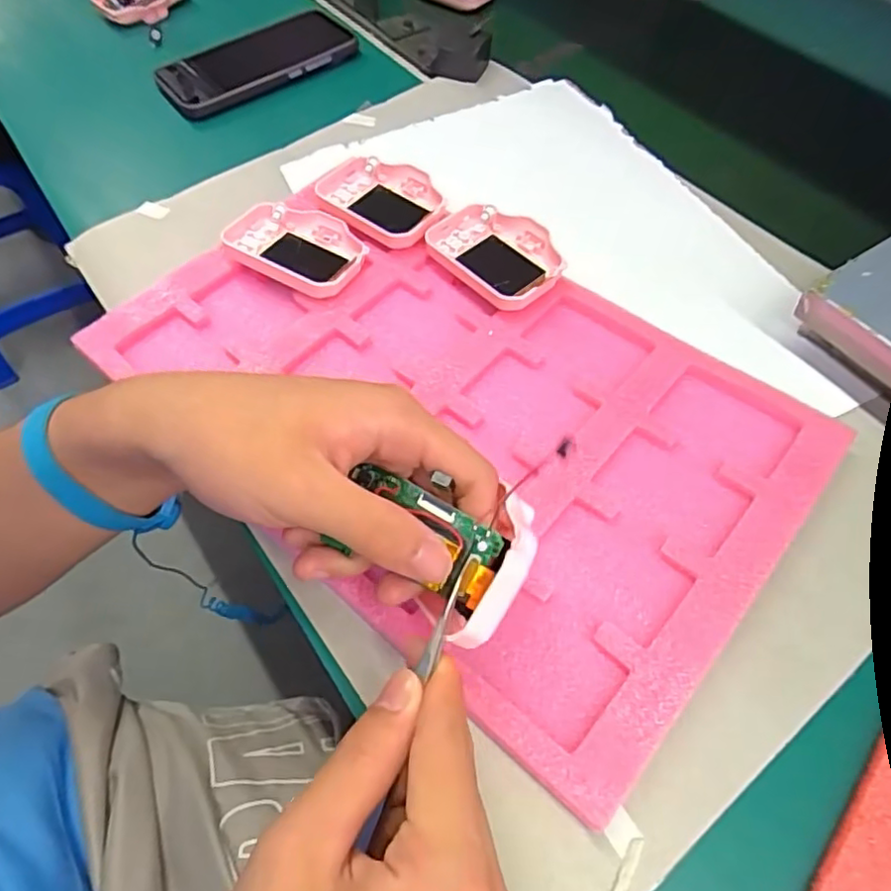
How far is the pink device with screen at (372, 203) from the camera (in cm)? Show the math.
Edge pixels: (319, 178), (422, 237)
Actual size ≈ 8.0 cm
Size in pixels = √((422 − 319)² + (237 − 178)²) = 119 px
Focal length ≈ 630 px
Depth = focal length × actual size ÷ size in pixels = 630 × 8.0 ÷ 119 = 42.4 cm
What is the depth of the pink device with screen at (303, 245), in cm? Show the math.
Edge pixels: (239, 217), (357, 274)
Actual size ≈ 8.3 cm
Size in pixels = √((357 − 239)² + (274 − 217)²) = 131 px
Depth = focal length × actual size ÷ size in pixels = 630 × 8.3 ÷ 131 = 39.9 cm
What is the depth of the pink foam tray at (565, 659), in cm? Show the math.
Edge pixels: (103, 315), (620, 803)
Actual size ≈ 38.8 cm
Size in pixels = √((620 − 103)² + (803 − 315)²) = 711 px
Depth = focal length × actual size ÷ size in pixels = 630 × 38.8 ÷ 711 = 34.4 cm
